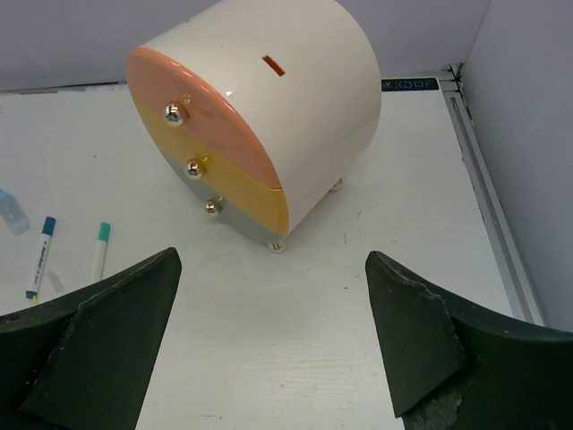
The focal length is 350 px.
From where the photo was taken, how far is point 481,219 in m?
0.47

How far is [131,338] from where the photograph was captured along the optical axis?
10.6 centimetres

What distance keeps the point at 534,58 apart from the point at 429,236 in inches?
10.54

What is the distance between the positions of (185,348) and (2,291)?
0.895ft

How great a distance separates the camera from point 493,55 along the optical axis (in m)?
0.55

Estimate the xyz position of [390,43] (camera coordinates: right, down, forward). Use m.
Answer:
(0.186, -0.316, 0.621)

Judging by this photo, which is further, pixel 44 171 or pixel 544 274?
pixel 44 171

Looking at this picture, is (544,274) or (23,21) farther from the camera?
(23,21)

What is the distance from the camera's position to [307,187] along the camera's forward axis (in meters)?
0.34

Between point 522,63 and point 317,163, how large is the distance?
1.203 feet

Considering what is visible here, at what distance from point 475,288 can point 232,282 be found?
30.2 centimetres

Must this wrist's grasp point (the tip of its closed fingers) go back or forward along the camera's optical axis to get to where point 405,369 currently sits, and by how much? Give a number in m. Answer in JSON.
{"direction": "back", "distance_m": 0.045}

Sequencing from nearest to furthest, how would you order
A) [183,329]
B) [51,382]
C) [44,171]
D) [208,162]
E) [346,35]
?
1. [51,382]
2. [346,35]
3. [208,162]
4. [183,329]
5. [44,171]

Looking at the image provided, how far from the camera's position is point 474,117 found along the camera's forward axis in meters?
0.60

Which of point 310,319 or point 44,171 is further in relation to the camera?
point 44,171

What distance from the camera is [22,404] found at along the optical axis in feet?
0.22

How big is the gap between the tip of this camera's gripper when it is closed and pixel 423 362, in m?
0.07

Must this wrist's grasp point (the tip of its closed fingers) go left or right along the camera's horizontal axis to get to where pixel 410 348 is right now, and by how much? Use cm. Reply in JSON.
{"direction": "right", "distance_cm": 4.2}

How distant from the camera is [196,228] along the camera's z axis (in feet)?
1.62

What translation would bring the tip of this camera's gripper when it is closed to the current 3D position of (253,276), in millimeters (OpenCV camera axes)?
(-36, 55, 303)

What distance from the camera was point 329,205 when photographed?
500 millimetres

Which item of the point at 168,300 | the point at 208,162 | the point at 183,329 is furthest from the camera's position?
the point at 183,329

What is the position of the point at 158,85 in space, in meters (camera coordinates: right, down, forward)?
(-0.115, -0.121, 0.314)

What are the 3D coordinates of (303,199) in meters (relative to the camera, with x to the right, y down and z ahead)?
(0.016, -0.021, 0.344)

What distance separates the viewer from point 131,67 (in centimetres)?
33.0

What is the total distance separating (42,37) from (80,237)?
15.97 inches

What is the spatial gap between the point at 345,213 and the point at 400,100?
25.3 cm
